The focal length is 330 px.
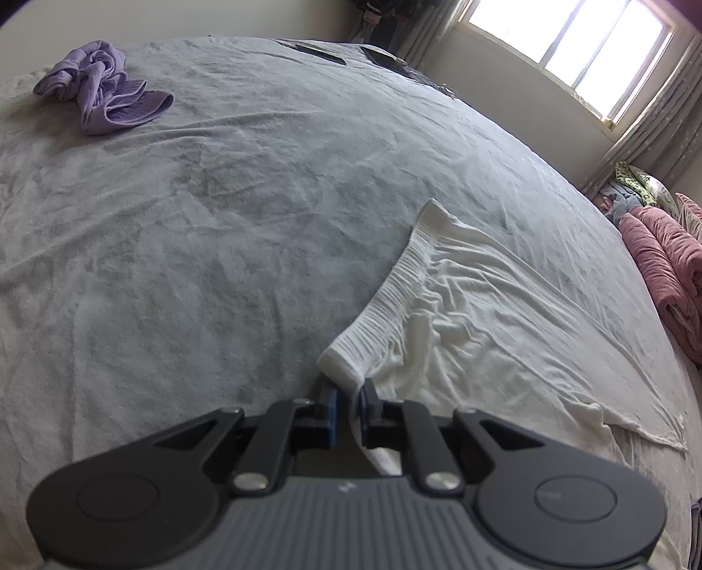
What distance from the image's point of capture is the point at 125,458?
0.056 metres

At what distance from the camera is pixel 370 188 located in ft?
1.042

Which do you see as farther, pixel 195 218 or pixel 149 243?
pixel 195 218

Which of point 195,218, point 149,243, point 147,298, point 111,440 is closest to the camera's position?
point 111,440

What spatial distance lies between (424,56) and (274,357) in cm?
249.5

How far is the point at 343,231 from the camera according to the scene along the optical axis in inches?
10.08

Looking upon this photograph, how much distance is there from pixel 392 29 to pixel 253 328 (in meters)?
2.591

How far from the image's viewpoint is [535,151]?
193.5 centimetres

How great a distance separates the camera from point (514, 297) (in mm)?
294

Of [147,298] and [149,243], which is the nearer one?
[147,298]

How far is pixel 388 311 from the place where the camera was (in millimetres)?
208

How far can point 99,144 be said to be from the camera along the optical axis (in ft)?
0.713

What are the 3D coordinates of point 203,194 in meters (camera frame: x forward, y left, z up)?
(0.224, 0.108, 0.087)

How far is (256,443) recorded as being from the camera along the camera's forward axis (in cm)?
7.5

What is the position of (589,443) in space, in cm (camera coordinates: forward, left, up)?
(22.2, -22.5, -12.4)

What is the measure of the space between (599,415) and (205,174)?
0.413m

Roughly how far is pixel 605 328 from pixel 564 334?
6.82 inches

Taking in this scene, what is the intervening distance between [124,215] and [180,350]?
0.380ft

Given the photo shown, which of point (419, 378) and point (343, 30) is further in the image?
point (343, 30)

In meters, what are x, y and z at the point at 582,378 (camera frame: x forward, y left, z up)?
(0.268, -0.243, -0.072)

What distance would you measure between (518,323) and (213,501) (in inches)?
11.28

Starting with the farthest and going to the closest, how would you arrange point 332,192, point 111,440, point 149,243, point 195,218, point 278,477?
point 332,192 → point 195,218 → point 149,243 → point 111,440 → point 278,477

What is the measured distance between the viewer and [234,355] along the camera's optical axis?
16.1 centimetres
